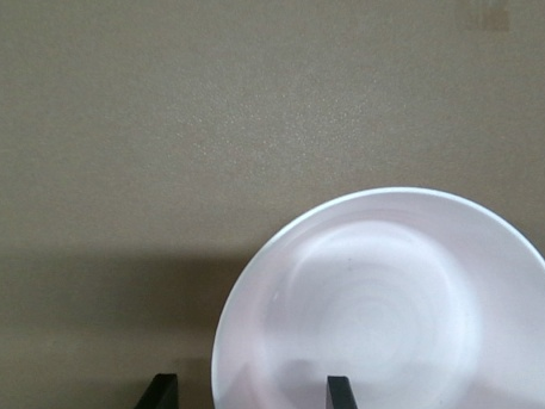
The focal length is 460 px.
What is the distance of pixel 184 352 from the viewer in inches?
7.36

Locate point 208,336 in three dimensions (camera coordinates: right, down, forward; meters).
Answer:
(-0.026, 0.054, 0.187)

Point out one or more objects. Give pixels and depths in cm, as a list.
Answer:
- pink bowl [397,316]: 18.8 cm

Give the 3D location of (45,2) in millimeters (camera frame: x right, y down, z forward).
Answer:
(-89, -79, 185)

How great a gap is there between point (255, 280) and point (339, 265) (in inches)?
1.40

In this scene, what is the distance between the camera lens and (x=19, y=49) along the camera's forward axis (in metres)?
0.185

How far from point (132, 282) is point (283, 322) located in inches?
2.48

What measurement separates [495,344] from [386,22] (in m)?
0.136

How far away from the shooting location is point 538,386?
160 mm

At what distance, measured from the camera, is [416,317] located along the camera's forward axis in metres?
0.188

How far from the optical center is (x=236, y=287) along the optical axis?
6.31 inches

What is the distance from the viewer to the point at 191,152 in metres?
0.187

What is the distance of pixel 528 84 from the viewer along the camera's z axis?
19.1 centimetres

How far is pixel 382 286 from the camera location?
0.615ft

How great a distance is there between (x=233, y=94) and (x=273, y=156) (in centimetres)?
3.0
